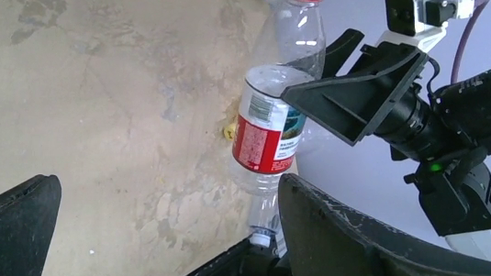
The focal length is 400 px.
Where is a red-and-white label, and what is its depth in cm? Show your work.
Location: (269, 130)
Edges: (238, 123), (297, 143)
Span in the image = √((297 − 238)² + (143 − 123)²) = 62 px
Physical span ≈ 5.9 cm
Distance = focal length × physical span / span in the image = 400 × 5.9 / 62 = 38.1 cm
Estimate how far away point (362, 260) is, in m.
0.078
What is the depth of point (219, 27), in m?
0.723
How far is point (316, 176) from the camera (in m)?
0.904
